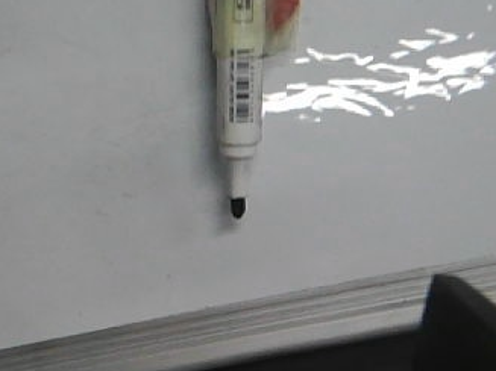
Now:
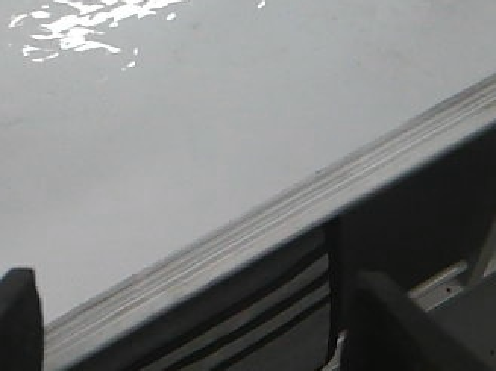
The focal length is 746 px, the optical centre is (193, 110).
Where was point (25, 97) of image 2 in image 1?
[352, 44]
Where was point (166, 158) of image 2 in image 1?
[483, 153]
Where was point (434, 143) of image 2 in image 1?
out of view
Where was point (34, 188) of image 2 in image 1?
[334, 142]
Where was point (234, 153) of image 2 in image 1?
out of view
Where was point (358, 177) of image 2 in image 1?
out of view
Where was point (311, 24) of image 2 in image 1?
out of view
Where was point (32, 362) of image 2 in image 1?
on the gripper
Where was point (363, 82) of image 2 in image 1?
out of view
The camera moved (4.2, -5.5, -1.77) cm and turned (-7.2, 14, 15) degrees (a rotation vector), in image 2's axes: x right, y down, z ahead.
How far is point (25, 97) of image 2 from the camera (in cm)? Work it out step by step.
In image 1: (352, 44)
Lens distortion: small
Corrected for the turn = (352, 44) rotated by (7.2, -14, -15) degrees = (136, -65)
Parallax in y = -65 - 97 = -162 px
Pixels from centre = -65 - 110 = -175 px
Depth = (focal length * move down - pixels from centre * move ahead) / parallax = (746 * (-5.5) - (-175) * (-1.77)) / (-162) = (-4103 - 309.75) / (-162) = -4412.75 / (-162) = 27.2 cm
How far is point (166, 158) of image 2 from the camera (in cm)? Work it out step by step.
In image 1: (483, 153)
Lens distortion: small
Corrected for the turn = (483, 153) rotated by (7.2, -14, -15) degrees = (280, 11)
Parallax in y = 11 - 158 = -147 px
Pixels from centre = 11 - 110 = -99 px
Depth = (focal length * move down - pixels from centre * move ahead) / parallax = (746 * (-5.5) - (-99) * (-1.77)) / (-147) = (-4103 - 175.23) / (-147) = -4278.23 / (-147) = 29.1 cm
